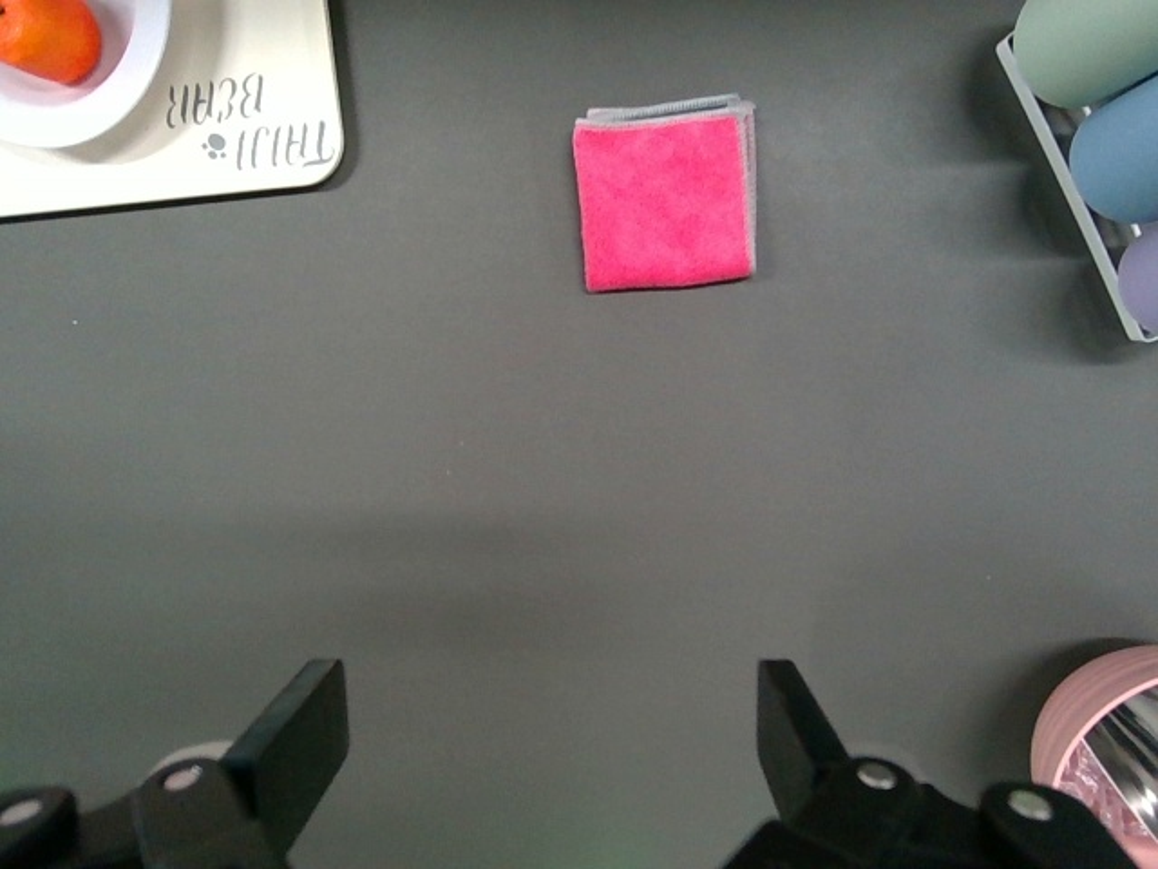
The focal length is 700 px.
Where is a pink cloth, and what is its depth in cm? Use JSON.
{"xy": [664, 172], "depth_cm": 48.2}
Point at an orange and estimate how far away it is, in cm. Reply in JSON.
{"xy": [49, 37], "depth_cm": 49.3}
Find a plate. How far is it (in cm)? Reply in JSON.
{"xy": [42, 113], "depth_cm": 54.7}
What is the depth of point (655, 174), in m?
0.483
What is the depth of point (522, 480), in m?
0.550
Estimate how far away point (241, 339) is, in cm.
56.2
